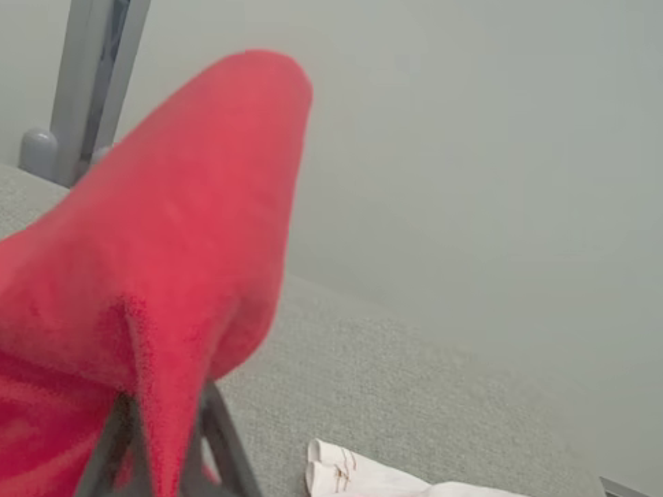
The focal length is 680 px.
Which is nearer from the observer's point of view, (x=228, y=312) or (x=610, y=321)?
(x=228, y=312)

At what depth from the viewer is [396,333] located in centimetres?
45.3

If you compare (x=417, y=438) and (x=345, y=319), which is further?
(x=345, y=319)

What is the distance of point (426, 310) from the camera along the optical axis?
793mm

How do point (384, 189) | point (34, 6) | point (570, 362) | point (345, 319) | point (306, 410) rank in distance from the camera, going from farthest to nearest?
point (570, 362) > point (384, 189) > point (34, 6) > point (345, 319) > point (306, 410)

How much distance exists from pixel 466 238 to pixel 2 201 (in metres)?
0.496

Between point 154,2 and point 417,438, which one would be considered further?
point 154,2

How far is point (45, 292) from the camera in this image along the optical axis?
95 millimetres

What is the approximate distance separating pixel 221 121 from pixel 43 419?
56 millimetres

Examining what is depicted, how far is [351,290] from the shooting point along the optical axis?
0.784m

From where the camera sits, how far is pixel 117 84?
668mm

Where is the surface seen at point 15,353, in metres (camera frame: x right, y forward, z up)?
(-0.050, 0.100, -0.017)

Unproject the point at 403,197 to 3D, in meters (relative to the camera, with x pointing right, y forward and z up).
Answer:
(0.067, 0.723, 0.048)

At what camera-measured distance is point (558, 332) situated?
799 millimetres

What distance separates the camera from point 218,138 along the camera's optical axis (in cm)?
10.6

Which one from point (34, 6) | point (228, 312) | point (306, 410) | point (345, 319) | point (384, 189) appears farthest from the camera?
point (384, 189)

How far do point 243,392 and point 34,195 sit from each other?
19.1 cm

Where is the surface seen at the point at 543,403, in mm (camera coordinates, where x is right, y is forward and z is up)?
(136, 479, -104)

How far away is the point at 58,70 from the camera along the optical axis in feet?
2.133

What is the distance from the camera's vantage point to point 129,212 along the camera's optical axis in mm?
96

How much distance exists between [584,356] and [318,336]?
1.641ft

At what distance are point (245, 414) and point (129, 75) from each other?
45.6 centimetres
